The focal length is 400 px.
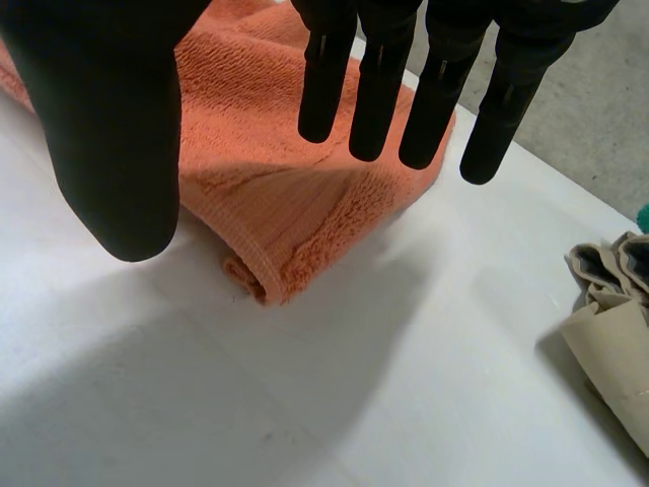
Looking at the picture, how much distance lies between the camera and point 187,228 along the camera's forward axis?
0.521ft

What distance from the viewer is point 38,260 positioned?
0.409 feet

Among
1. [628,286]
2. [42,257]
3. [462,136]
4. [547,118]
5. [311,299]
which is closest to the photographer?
[42,257]

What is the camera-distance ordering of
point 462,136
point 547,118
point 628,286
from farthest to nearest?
point 547,118 → point 462,136 → point 628,286

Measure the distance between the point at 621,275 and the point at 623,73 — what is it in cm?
34.9

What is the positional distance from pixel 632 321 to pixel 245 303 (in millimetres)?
160

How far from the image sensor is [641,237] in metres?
0.254

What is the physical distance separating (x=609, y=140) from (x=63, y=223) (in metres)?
0.583

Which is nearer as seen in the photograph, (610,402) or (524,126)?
(610,402)

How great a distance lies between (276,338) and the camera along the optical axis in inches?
5.65

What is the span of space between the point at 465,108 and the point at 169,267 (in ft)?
1.716

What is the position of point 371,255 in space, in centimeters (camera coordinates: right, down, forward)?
(2.5, 0.7, 19.4)

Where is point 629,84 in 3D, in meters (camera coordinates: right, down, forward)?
(0.361, -0.182, 0.464)

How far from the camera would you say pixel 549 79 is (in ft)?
1.642

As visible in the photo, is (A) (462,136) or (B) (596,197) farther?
(B) (596,197)

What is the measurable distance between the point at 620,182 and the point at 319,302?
0.518m

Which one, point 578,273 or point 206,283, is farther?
point 578,273

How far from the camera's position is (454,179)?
12.22 inches

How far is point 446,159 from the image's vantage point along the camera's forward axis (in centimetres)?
33.6

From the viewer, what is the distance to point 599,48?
0.465m

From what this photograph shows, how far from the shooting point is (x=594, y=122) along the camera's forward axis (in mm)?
492

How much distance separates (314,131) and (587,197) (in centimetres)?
46.3

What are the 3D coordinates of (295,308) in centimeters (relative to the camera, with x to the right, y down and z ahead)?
(-1.0, 2.7, 15.6)
